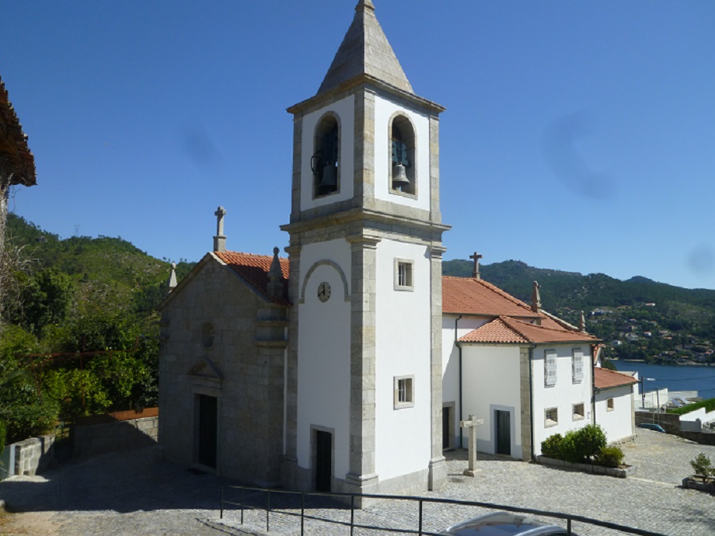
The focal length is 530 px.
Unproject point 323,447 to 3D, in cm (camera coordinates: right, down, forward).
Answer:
(-92, 489, 1452)

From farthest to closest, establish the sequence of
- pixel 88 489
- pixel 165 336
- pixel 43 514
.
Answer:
pixel 165 336
pixel 88 489
pixel 43 514

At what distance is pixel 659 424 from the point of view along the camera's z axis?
31.5 metres

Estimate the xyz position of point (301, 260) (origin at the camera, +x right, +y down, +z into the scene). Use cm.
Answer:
(-166, -22, 1560)

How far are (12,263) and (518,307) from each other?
20.6 metres

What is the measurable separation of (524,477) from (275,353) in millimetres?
8492

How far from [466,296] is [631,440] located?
33.3ft

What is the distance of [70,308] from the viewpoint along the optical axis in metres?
38.4

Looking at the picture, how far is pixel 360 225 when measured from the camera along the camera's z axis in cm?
1379

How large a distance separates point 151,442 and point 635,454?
64.4 feet

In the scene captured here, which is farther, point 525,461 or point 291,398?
point 525,461

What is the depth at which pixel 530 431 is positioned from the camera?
1843cm

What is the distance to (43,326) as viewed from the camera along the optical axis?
3658cm

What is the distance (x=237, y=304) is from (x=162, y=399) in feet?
19.2

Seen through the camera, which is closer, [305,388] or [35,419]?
[305,388]

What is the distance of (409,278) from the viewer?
1503 cm

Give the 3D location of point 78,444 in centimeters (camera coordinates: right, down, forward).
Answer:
(-1040, 658, 1971)

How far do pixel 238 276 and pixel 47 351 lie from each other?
42.2 ft

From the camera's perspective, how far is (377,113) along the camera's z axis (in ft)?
47.6

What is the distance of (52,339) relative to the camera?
81.1 ft

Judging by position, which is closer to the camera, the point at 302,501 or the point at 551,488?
the point at 302,501

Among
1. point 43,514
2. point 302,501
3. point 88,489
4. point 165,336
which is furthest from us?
point 165,336

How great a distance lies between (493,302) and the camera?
24.3m
